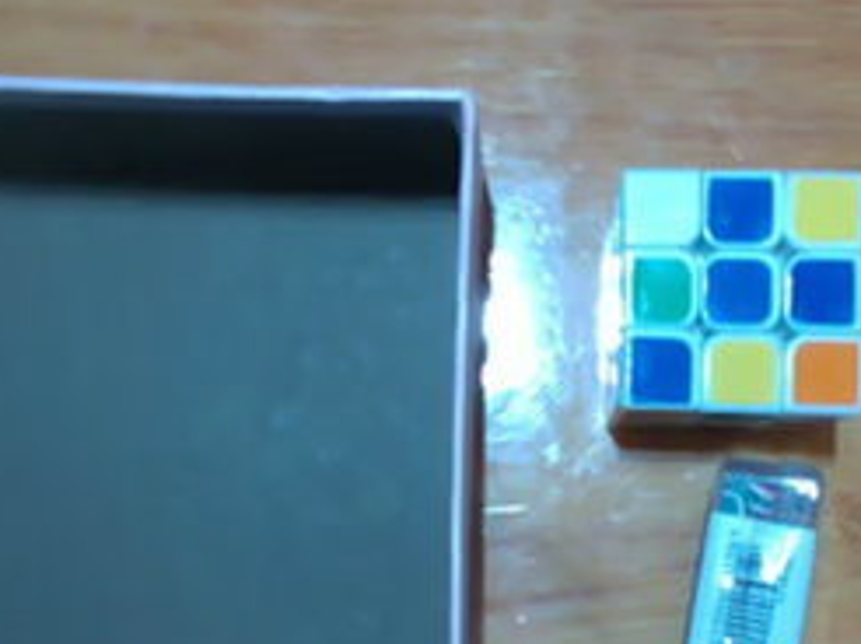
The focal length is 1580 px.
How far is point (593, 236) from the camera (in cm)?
41.5
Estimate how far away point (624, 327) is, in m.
0.356
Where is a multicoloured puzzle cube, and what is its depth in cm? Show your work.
Pixel: (740, 239)
Edges: (740, 173), (740, 418)
Apparent size = 418 - 173 = 245 px
Real size ≈ 5.6 cm
Depth = focal length × real size / apparent size = 1580 × 5.6 / 245 = 36.1 cm
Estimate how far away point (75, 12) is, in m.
0.420
